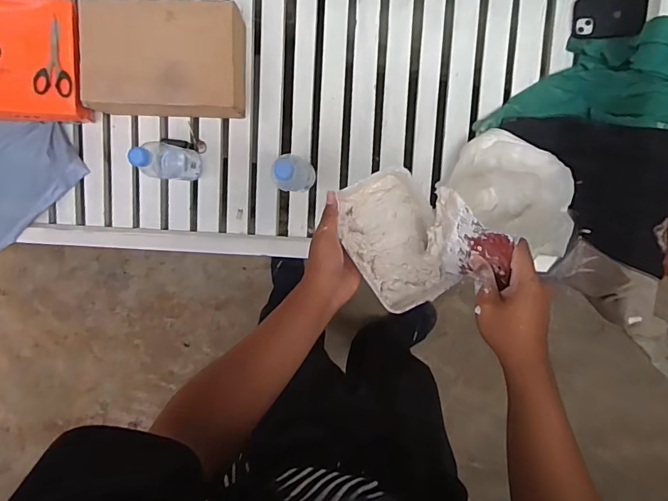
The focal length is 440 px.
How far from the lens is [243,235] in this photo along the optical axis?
1009mm

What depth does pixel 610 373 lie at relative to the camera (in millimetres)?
1437

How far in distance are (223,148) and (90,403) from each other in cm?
111.6

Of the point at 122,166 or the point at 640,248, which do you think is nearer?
the point at 640,248

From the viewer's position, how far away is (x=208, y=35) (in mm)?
855

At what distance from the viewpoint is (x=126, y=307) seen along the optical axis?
1490 mm

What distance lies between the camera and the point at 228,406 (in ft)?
1.56

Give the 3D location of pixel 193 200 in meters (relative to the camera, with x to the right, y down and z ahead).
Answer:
(-0.325, -0.116, 1.008)

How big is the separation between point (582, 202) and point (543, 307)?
56.0 cm

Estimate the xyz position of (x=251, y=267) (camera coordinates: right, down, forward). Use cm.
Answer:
(-27.1, 5.7, 143.2)

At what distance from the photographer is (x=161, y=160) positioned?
90.2cm

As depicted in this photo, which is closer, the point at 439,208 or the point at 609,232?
the point at 439,208

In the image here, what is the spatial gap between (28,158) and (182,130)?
0.35 m

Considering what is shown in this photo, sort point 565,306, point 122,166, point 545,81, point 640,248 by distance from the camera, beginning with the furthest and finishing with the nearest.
point 565,306 → point 122,166 → point 545,81 → point 640,248

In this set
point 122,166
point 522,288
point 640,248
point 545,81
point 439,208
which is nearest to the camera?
point 522,288

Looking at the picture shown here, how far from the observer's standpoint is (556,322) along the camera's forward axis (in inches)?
56.02

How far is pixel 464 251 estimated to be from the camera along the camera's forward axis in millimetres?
514

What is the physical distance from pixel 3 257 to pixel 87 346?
41.5 centimetres

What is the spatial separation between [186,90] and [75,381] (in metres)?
1.21

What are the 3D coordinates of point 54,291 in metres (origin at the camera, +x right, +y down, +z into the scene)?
(-1.023, 0.150, 1.597)

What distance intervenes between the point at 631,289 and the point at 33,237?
1.30m

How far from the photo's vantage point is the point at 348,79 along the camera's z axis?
94.9 cm
